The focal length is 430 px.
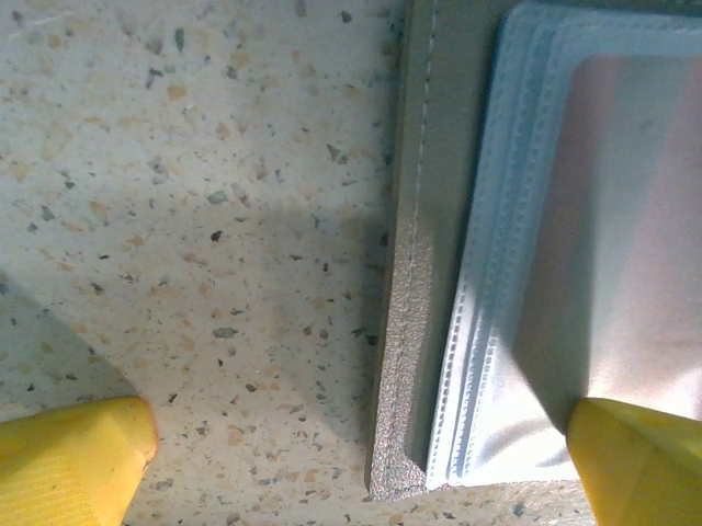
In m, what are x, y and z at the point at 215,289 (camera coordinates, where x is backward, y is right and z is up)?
(-0.081, -0.026, -0.005)

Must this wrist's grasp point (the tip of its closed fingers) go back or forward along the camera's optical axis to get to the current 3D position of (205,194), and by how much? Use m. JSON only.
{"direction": "back", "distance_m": 0.019}

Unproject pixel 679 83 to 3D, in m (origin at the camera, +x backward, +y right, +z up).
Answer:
(-0.072, 0.056, 0.030)

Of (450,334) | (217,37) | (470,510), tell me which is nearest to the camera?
(217,37)

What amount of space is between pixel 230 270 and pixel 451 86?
0.050 meters

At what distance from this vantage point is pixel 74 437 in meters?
0.071

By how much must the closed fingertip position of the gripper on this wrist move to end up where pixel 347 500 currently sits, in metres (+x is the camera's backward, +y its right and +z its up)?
(-0.011, -0.002, -0.024)

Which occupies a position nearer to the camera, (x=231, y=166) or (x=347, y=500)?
(x=231, y=166)

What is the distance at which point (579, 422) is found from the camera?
89 millimetres

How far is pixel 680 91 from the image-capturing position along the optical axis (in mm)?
72

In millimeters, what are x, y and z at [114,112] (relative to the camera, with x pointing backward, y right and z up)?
(-68, -38, 24)

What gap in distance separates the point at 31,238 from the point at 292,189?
1.84 inches

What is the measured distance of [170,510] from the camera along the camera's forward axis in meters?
0.101

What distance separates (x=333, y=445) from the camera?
97mm

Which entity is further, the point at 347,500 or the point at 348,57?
the point at 347,500

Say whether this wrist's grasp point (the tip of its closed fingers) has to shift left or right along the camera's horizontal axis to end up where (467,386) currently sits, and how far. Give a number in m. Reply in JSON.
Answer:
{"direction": "right", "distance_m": 0.024}

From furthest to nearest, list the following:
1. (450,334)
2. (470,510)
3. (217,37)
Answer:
(470,510), (450,334), (217,37)

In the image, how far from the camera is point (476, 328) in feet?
0.284

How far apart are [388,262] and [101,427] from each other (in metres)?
0.061

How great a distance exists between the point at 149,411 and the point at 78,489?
0.068 feet

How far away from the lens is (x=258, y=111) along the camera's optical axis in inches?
2.75

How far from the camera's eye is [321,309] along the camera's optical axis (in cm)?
8.4

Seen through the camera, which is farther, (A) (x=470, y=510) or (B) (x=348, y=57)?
(A) (x=470, y=510)

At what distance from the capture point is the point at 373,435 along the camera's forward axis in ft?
0.307

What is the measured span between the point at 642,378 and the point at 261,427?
0.282ft

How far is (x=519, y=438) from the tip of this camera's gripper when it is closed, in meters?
0.039
